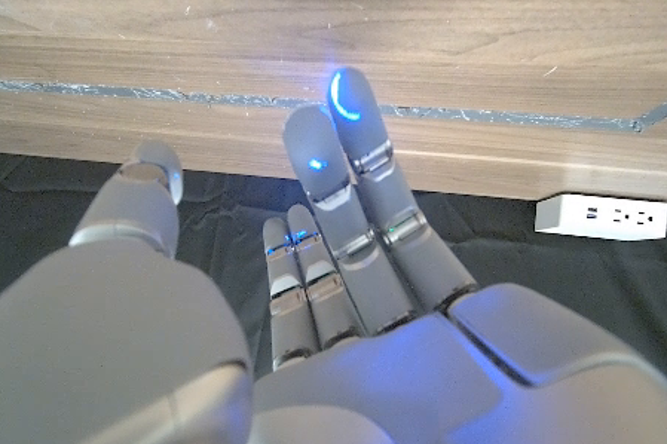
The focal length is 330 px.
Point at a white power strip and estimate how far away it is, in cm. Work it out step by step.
Location: (578, 216)
Edges: (600, 236), (603, 198)
Span in the image = √((603 - 600)² + (236 - 198)²) = 38 px
Actual span ≈ 5.2 cm
Distance from the camera = focal length · actual span / span in the image = 330 · 5.2 / 38 = 45.2 cm
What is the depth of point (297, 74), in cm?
24.2
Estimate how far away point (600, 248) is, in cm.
50.8
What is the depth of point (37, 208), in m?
0.589
